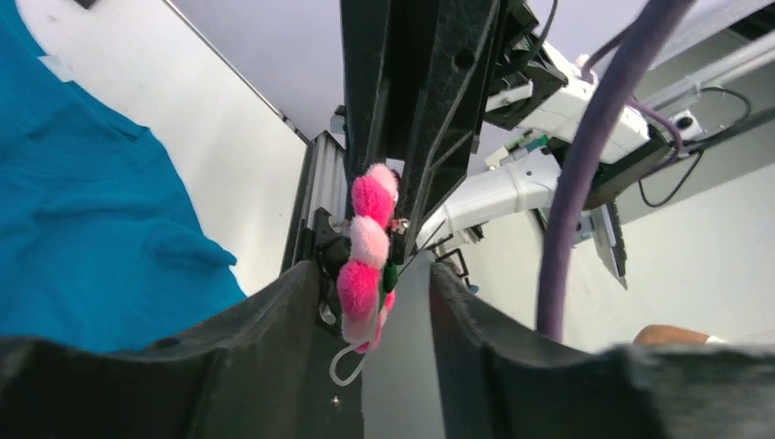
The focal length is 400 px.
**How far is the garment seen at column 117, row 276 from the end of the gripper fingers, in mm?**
260

